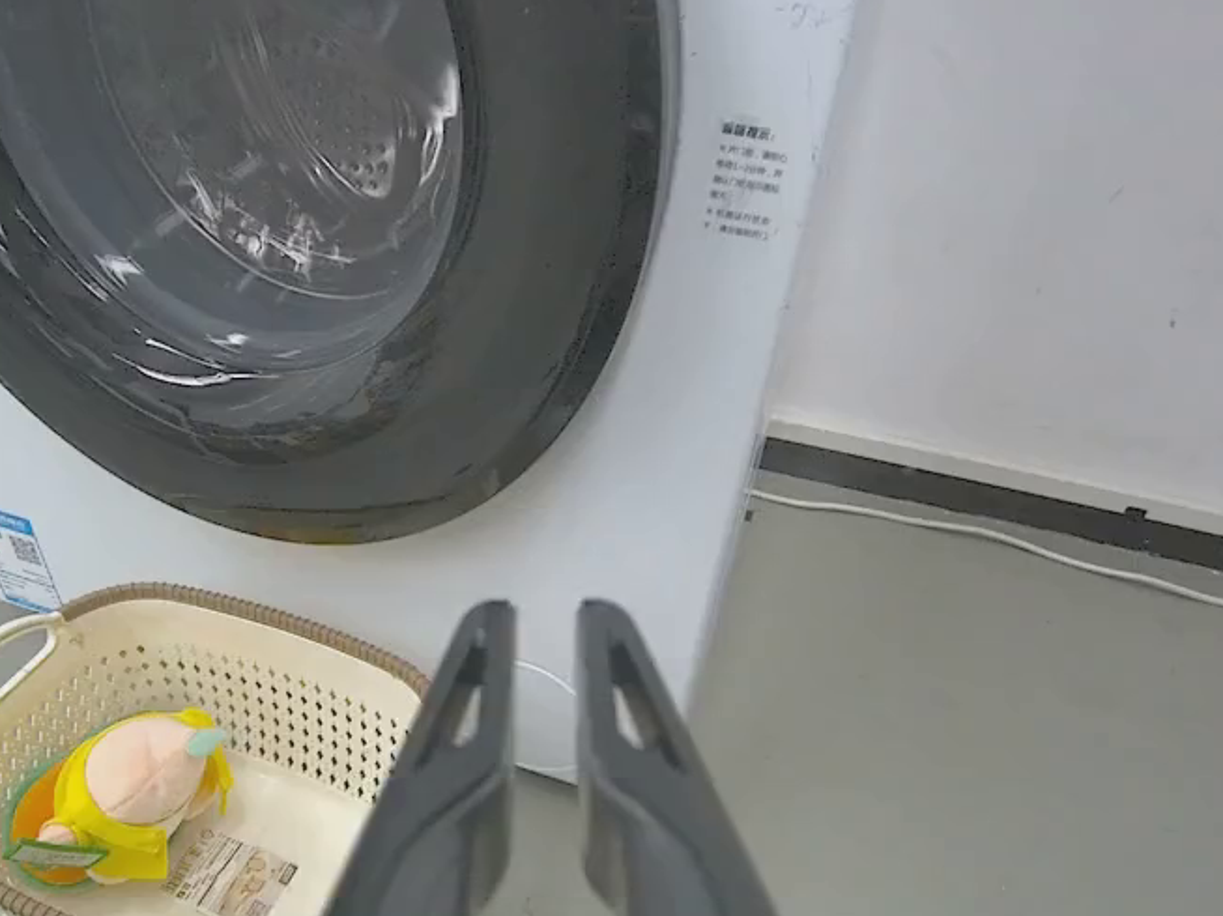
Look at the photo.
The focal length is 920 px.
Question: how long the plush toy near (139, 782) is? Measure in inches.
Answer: roughly 5.7 in

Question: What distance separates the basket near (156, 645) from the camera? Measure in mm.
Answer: roughly 676 mm

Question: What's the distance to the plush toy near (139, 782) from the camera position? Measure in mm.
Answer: roughly 551 mm

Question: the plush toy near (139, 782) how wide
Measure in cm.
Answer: roughly 9.8 cm

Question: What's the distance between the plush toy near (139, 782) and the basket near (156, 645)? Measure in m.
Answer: roughly 0.150 m

